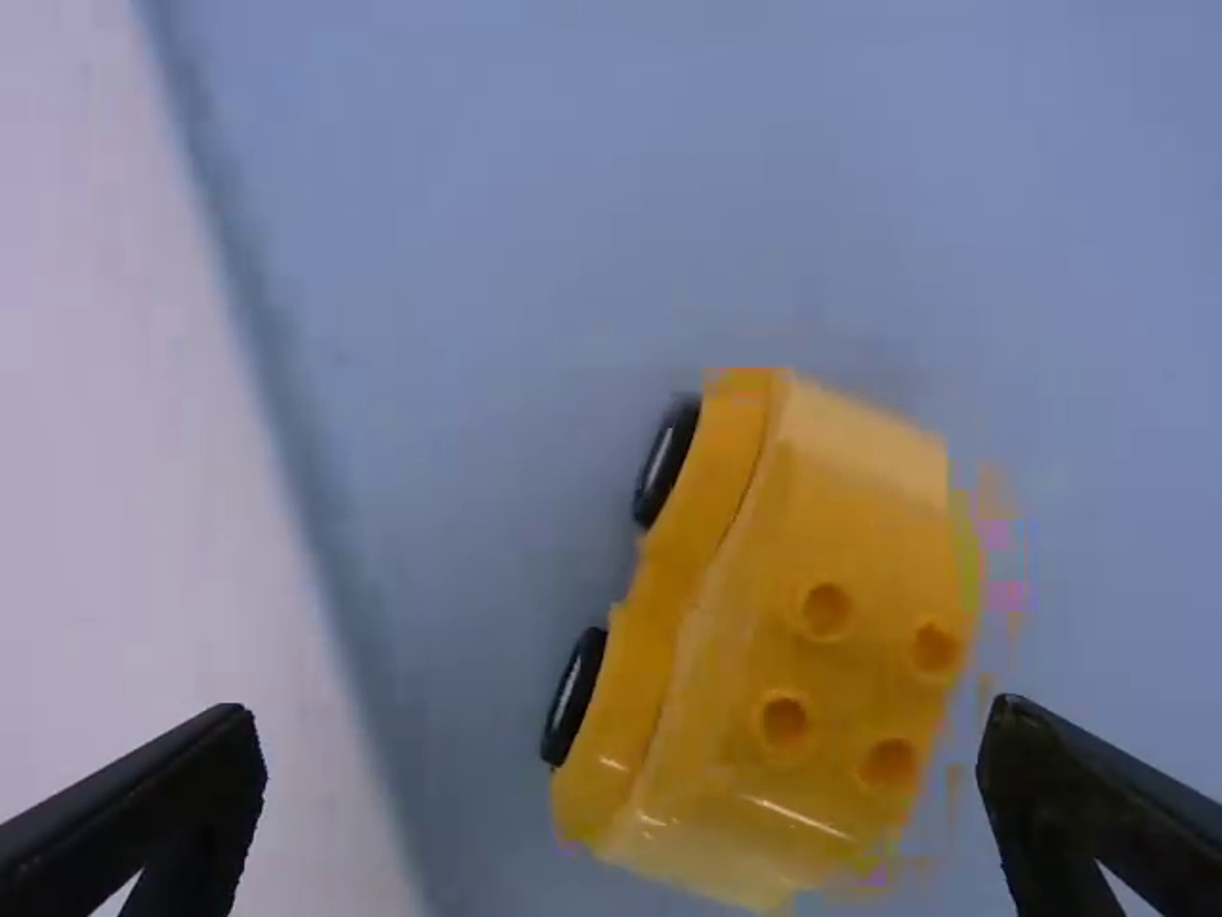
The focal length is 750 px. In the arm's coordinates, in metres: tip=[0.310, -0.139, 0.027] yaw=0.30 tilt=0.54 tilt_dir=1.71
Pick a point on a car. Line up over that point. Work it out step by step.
Car: pixel (739, 736)
Going straight down, the gripper lands at: (592, 661)
Error right in the picture ≈ 0.017 m
Error up in the picture ≈ -0.001 m
Picture right, in the arm's axes = (cos(yaw), sin(yaw)) = (cos(0.30), sin(0.30)) = (0.955, 0.296)
Picture up, in the arm's axes = (-sin(yaw), cos(yaw)) = (-0.296, 0.955)
Move = error right × picture right + error up × picture up = 0.017 × (0.955, 0.296) + (-0.001) × (-0.296, 0.955) = (0.017, 0.004) m
Target = tip + move = (0.310, -0.139) + (0.017, 0.004) = (0.327, -0.135) m
Distance to move = √(0.017² + 0.004²) = 0.017 m
Lined up already (within 0.02 m)? 0.017 < 0.02, so yes
